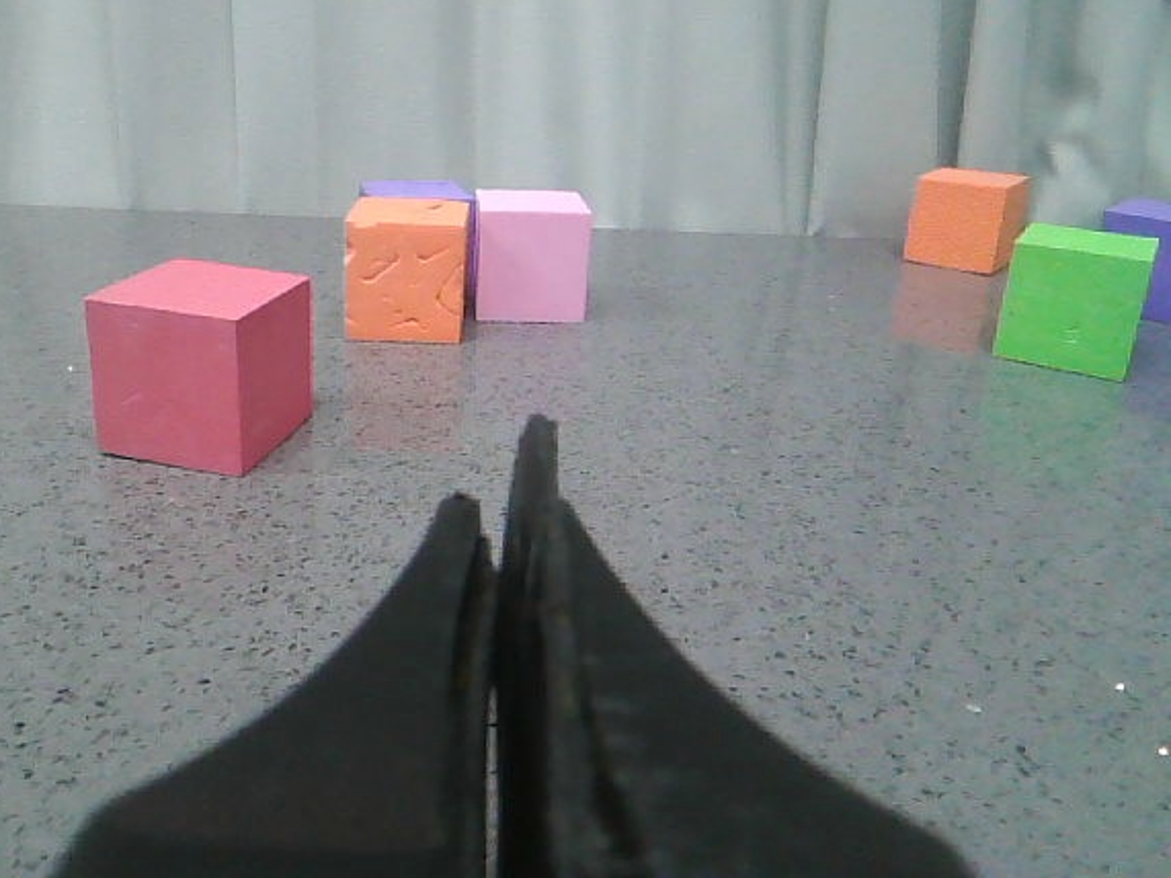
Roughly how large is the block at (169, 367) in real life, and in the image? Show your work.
Physical size ≈ 8.1 cm
Edge pixels: (91, 367), (310, 367)
Size in pixels = 310 − 91 = 219 px
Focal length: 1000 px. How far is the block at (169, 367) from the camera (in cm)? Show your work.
Depth = focal length × physical size / size in pixels = 1000 × 8.1 / 219 = 37.0 cm
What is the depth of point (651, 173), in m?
0.776
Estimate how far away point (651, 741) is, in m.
0.064
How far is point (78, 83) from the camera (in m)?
0.760
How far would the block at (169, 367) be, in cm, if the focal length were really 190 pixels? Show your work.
Depth = focal length × physical size / size in pixels = 190 × 8.1 / 219 = 7.0 cm
